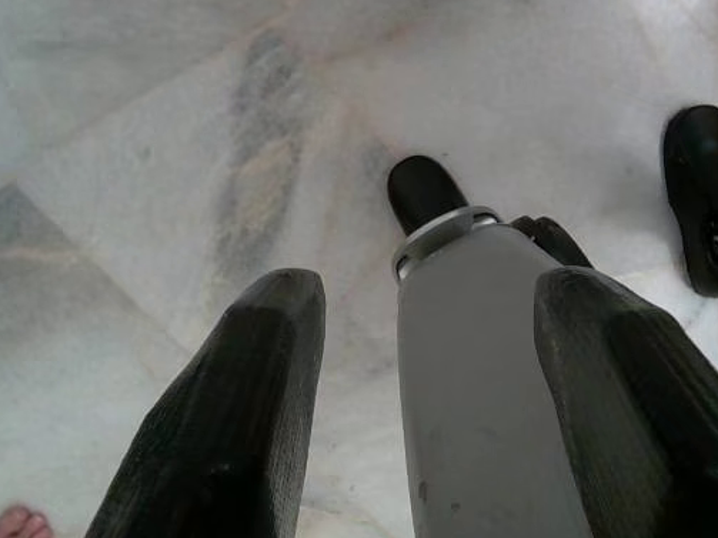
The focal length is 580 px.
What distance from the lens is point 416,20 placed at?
58.6cm

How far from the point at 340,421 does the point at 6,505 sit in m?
0.428

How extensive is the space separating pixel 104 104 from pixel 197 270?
203mm

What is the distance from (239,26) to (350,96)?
0.450 feet

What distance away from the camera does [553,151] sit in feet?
1.951

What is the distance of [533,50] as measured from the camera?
579 mm

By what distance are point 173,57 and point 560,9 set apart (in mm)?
406

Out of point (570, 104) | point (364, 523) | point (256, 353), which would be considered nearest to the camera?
point (256, 353)

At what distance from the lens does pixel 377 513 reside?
689 mm

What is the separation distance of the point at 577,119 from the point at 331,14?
0.277 meters

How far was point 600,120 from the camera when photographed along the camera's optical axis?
58.5 centimetres

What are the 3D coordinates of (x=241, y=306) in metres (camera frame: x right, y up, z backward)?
(-0.016, -0.005, -0.080)

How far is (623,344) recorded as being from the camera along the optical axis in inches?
2.76

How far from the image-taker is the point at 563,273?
9.7 cm

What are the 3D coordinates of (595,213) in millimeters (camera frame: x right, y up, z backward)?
(252, 59, -602)

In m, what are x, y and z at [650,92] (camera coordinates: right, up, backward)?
(0.300, 0.183, -0.576)

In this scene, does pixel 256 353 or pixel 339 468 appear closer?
pixel 256 353

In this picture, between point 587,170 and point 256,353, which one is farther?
point 587,170

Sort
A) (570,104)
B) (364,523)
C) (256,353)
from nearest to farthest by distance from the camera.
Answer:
(256,353), (570,104), (364,523)

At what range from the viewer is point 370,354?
0.649 meters

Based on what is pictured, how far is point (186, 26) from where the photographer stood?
0.607m

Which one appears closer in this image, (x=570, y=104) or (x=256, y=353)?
(x=256, y=353)

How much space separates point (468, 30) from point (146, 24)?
1.110 feet
